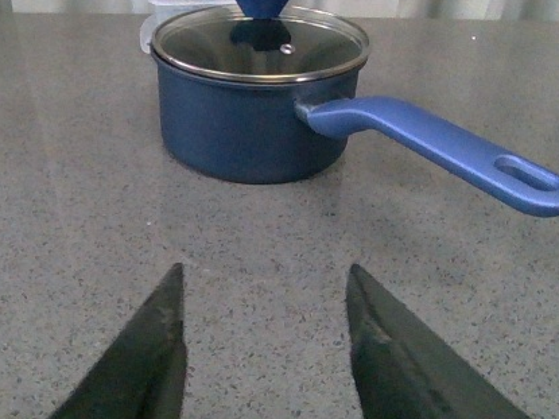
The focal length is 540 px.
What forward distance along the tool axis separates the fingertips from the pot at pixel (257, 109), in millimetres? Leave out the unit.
253
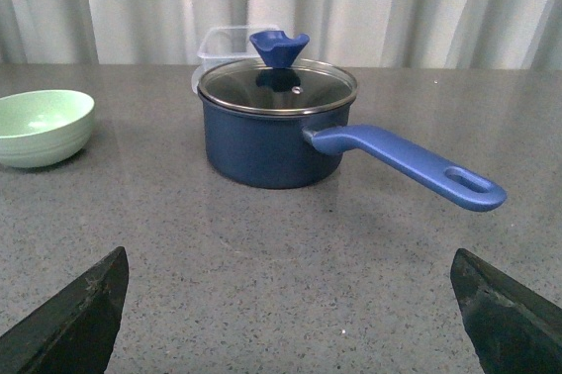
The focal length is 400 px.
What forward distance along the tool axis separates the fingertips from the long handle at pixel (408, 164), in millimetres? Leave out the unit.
152
